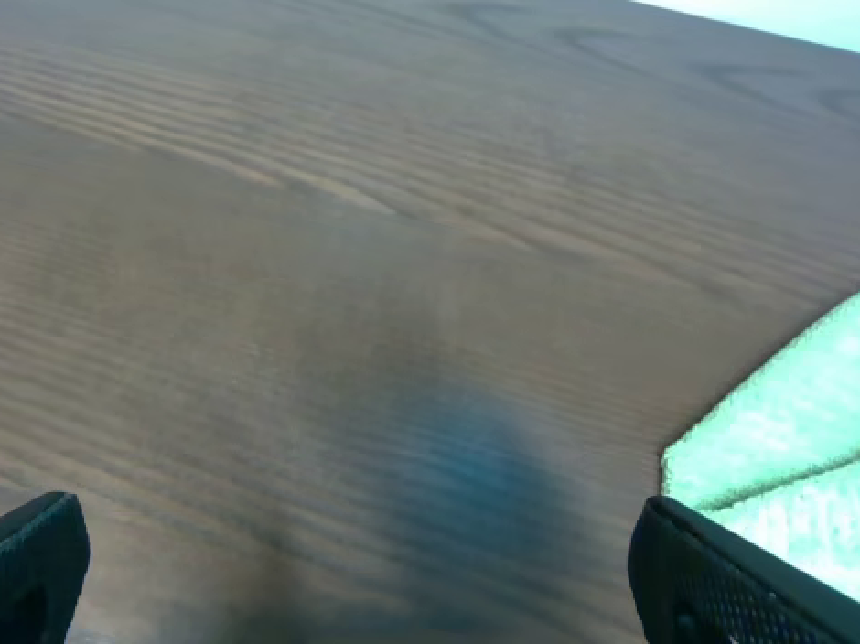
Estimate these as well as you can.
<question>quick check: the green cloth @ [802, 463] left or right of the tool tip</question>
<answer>right</answer>
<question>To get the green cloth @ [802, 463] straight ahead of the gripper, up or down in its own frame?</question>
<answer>down</answer>
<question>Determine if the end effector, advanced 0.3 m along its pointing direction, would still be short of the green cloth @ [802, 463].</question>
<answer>no</answer>
